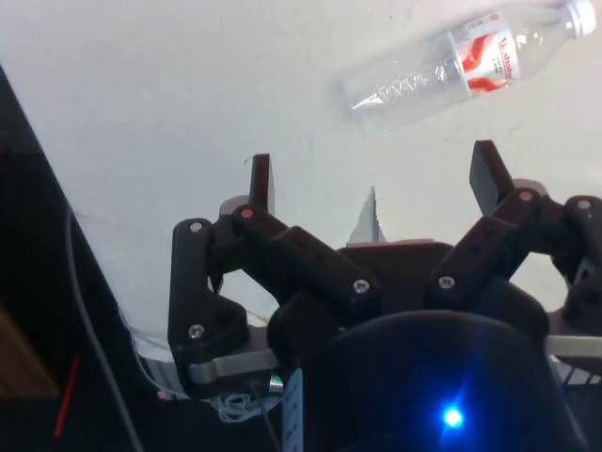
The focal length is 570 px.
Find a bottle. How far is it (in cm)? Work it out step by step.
Location: (499, 49)
Endpoints: (458, 26), (485, 92)
Size in pixels = sqrt((485 - 458)^2 + (92 - 26)^2) = 71 px
Physical size: about 6.8 cm
Depth = focal length * physical size / size in pixels = 570 * 6.8 / 71 = 54.6 cm
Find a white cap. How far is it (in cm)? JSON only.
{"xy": [581, 16], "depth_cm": 50.1}
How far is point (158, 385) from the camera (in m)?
1.040
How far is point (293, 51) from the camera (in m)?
0.566
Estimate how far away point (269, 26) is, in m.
0.548
